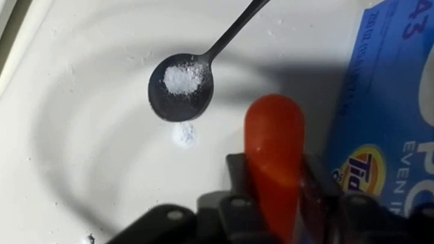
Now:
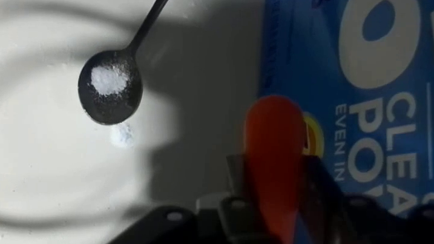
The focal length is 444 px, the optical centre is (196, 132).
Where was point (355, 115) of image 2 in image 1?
[422, 155]
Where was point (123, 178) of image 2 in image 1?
[176, 175]
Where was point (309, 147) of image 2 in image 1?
[370, 181]
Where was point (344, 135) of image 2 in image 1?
[406, 174]
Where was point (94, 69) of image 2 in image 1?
[169, 69]
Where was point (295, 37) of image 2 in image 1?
[380, 67]
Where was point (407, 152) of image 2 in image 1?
out of view
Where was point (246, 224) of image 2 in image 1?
on the gripper
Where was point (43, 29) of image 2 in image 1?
[130, 25]
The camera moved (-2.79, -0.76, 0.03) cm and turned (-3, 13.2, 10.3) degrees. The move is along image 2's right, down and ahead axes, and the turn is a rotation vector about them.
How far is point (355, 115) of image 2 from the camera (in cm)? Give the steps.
Same point in image 1: (422, 155)
Lens distortion: small
Without the rotation = (422, 155) rotated by (3, -13.2, -10.3) degrees = (304, 102)
Shift in x = 304 - 355 = -51 px
Pixels from centre = 304 - 196 = 108 px
Depth = (focal length * move right - pixels from centre * move ahead) / shift = (444 * (-2.79) - 108 * 0.03) / (-51) = (-1238.76 - 3.24) / (-51) = -1242 / (-51) = 24.4 cm
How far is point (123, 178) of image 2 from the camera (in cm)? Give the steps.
Same point in image 1: (176, 175)
Lens distortion: small
Without the rotation = (176, 175) rotated by (3, -13.2, -10.3) degrees = (78, 165)
Shift in x = 78 - 123 = -45 px
Pixels from centre = 78 - 196 = -118 px
Depth = (focal length * move right - pixels from centre * move ahead) / shift = (444 * (-2.79) - (-118) * 0.03) / (-45) = (-1238.76 - (-3.54)) / (-45) = -1235.22 / (-45) = 27.4 cm
